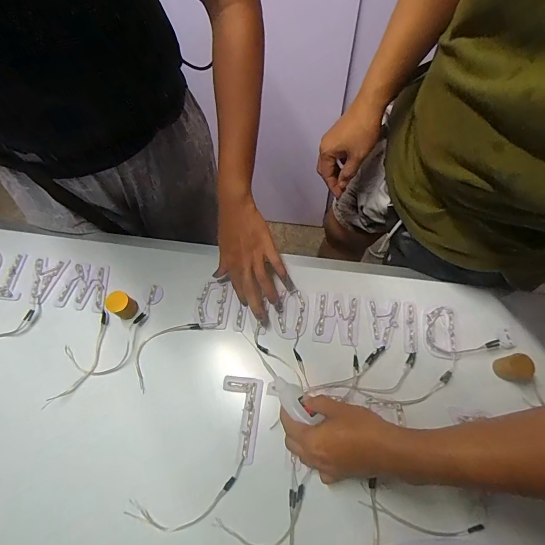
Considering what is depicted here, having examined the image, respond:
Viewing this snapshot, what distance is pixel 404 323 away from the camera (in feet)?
1.71

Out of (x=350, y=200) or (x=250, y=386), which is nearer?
(x=250, y=386)

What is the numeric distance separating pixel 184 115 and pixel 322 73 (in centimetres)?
78.7

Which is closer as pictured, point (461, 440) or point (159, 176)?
point (461, 440)

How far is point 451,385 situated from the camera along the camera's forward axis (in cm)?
48.8

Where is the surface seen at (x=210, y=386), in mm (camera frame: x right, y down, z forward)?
(-101, 186, 553)

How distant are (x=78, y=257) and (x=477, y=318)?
653 mm

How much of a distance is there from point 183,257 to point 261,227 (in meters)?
0.17

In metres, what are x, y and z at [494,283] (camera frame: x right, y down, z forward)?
(0.357, 0.018, 0.544)

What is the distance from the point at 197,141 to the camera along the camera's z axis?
0.58m

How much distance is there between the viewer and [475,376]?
1.616 ft

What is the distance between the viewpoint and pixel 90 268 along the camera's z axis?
1.862 ft

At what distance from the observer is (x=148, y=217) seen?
61.5 centimetres

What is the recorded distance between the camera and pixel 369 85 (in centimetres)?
45.2

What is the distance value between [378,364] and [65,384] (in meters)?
0.46

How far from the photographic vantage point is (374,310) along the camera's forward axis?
0.53 metres

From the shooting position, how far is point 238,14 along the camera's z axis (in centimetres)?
39.1

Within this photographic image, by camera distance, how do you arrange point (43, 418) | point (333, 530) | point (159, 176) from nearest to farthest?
point (333, 530) → point (43, 418) → point (159, 176)

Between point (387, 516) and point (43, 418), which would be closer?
point (387, 516)

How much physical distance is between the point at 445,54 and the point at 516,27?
0.302 feet

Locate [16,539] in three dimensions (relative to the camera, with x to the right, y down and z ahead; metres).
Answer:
(-0.313, 0.327, 0.414)

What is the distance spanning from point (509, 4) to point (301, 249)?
1165mm

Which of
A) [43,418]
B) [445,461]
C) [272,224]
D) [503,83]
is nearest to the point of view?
[503,83]
